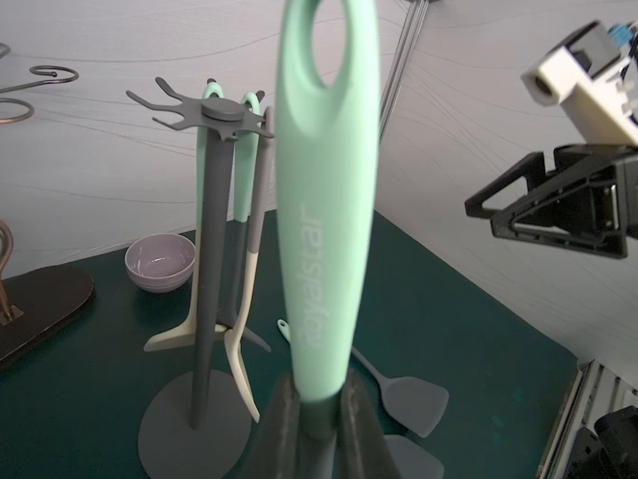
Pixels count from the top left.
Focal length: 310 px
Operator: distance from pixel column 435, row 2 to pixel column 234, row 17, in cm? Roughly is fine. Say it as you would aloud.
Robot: Fifty-four centimetres
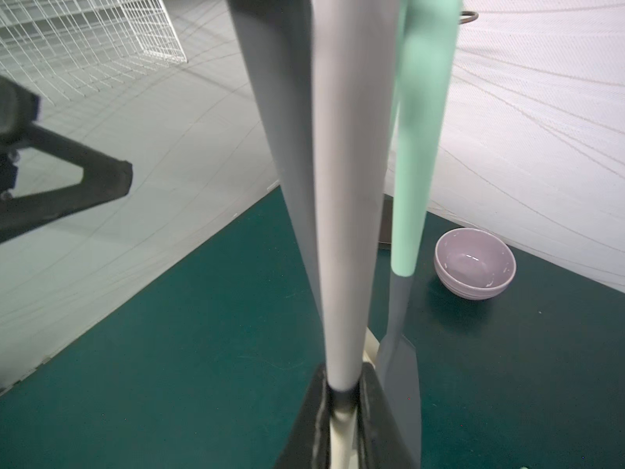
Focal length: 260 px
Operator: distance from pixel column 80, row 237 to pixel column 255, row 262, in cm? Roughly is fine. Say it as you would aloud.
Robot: Twenty-eight centimetres
